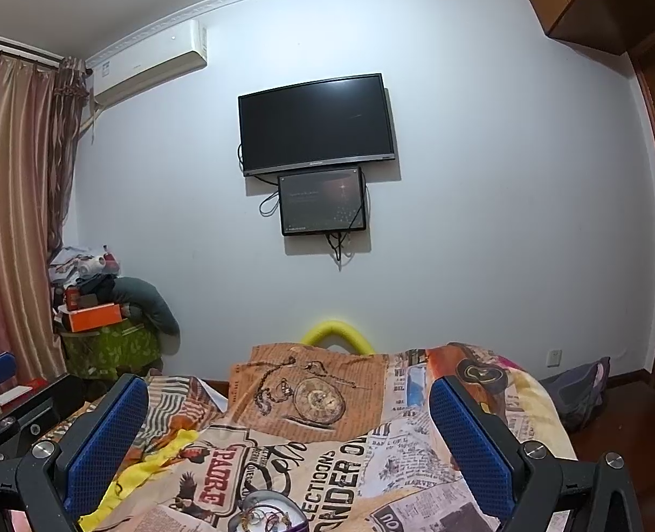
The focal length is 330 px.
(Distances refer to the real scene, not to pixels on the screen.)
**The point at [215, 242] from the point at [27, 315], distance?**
3.9ft

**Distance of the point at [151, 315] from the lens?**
5.3ft

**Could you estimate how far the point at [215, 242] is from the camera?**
5.5ft

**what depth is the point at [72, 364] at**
4.6ft

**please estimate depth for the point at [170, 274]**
5.7ft

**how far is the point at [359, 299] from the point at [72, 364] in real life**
5.3ft

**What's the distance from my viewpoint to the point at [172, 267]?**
5.7ft

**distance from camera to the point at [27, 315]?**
4.1ft

